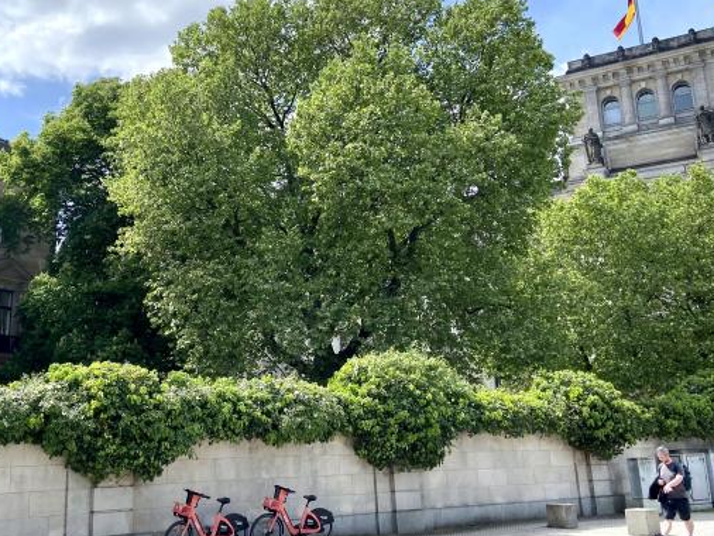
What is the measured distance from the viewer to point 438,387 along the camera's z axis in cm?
1887

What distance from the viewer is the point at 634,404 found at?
23.8 meters

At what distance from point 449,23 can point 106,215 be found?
15882mm

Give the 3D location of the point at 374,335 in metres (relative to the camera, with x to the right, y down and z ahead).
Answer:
(0.50, 1.98, 23.99)

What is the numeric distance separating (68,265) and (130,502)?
830 inches

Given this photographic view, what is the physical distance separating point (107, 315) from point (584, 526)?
19907mm

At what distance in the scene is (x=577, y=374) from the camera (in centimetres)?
2299

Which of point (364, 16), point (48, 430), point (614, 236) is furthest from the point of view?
point (614, 236)

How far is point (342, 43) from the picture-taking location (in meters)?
29.5

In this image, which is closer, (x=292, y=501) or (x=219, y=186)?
(x=292, y=501)

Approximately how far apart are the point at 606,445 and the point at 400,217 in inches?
329

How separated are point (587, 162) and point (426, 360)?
194ft

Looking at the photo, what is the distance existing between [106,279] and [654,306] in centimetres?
2235

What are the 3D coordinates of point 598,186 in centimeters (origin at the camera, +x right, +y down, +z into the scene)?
(1093, -372, 3760)

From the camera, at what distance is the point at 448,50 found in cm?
2823

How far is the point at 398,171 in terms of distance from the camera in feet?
77.9

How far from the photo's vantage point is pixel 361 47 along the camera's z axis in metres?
26.3

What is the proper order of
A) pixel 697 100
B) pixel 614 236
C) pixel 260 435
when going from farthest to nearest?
pixel 697 100 > pixel 614 236 > pixel 260 435

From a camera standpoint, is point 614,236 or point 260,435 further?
point 614,236

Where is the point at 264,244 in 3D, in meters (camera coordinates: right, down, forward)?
(-2.81, -0.71, 24.06)

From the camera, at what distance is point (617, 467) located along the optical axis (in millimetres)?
23970

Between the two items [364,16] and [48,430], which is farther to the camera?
[364,16]

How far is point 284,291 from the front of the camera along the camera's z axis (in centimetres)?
2375
